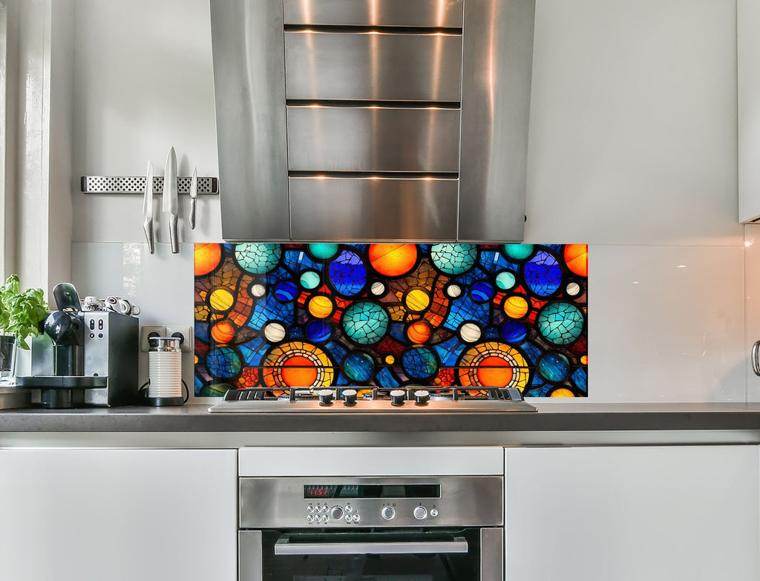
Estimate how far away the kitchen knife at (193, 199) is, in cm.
204.5
